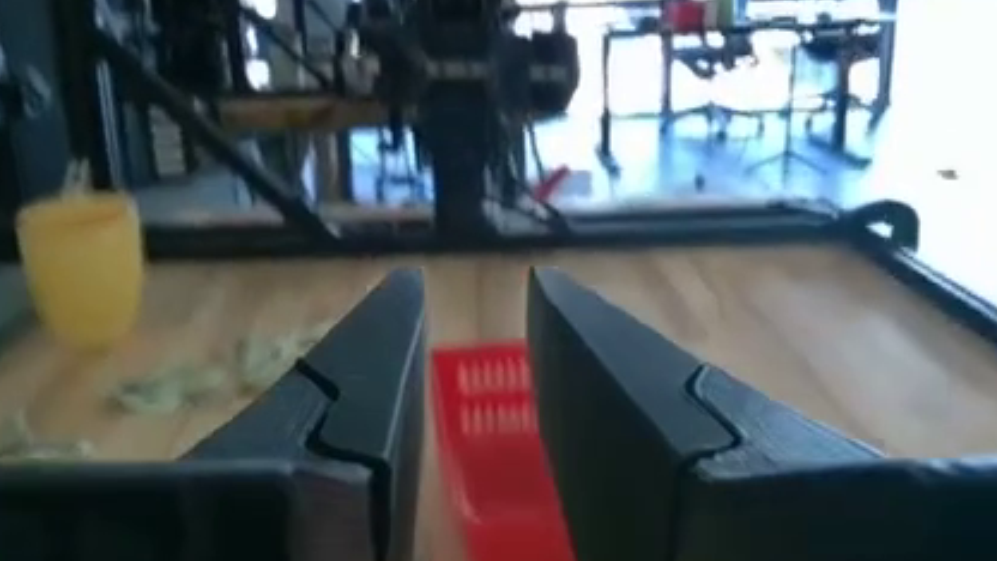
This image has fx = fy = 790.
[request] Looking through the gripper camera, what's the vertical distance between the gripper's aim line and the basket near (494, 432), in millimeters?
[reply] Roughly 235 mm down.
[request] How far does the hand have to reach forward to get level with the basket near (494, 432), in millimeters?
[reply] It's 269 mm.
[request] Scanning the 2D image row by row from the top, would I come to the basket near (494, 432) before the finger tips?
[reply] No.
